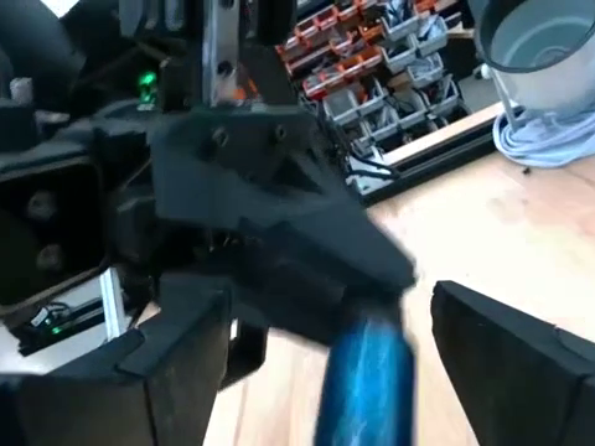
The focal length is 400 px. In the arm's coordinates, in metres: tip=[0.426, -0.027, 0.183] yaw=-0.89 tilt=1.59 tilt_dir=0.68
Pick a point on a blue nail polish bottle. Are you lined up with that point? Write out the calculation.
Blue nail polish bottle: pixel (368, 373)
Spot straight below the gripper: (328, 293)
Error right in the image ≈ 0.005 m
Error up in the image ≈ -0.029 m
Image right, in the arm's axes = (cos(yaw), sin(yaw)) = (cos(-0.89), sin(-0.89)) = (0.629, -0.777)
Image up, in the arm's axes = (-sin(yaw), cos(yaw)) = (0.777, 0.629)
Move = error right × image right + error up × image up = 0.005 × (0.629, -0.777) + (-0.029) × (0.777, 0.629) = (-0.019, -0.022) m
Target = tip + move = (0.426, -0.027) + (-0.019, -0.022) = (0.407, -0.049) m
Length of the move = √((-0.019)² + (-0.022)²) = 0.029 m
Lined up (within 0.02 m)? 0.029 ≥ 0.02, so no
